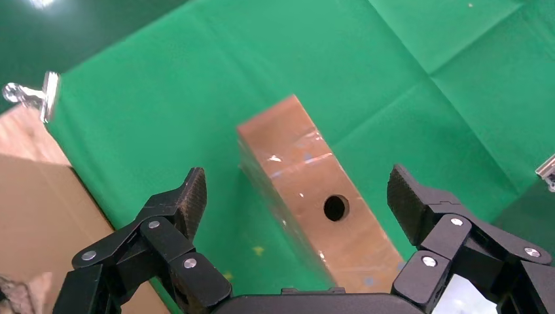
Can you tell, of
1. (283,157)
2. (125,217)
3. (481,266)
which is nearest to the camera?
(481,266)

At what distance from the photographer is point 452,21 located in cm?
50.9

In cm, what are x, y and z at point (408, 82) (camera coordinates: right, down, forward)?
(22.7, -13.7, 49.5)

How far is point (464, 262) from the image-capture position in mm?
102

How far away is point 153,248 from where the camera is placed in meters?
0.096

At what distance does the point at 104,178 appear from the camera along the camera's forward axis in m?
0.442

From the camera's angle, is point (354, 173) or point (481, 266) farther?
point (354, 173)

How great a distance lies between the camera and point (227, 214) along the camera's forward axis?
45.1 centimetres

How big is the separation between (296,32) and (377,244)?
0.394 meters

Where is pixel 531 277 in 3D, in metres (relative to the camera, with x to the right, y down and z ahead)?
(0.072, 0.033, 0.080)

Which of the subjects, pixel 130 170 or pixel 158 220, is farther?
pixel 130 170

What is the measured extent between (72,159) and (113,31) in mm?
222

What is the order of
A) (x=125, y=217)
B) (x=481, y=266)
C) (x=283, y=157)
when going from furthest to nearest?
(x=125, y=217) → (x=283, y=157) → (x=481, y=266)

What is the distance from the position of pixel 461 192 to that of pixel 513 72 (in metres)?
0.245

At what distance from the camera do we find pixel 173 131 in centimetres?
45.7

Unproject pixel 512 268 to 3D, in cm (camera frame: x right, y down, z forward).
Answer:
(7.5, 3.5, 9.0)

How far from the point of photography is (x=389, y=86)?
491 mm

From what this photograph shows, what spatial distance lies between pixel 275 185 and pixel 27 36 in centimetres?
52.2

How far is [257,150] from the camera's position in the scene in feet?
0.658

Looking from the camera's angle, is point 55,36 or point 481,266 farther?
point 55,36

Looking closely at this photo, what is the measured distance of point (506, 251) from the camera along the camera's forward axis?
0.301 feet

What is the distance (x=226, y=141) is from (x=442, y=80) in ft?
1.288

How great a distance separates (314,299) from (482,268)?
0.223ft
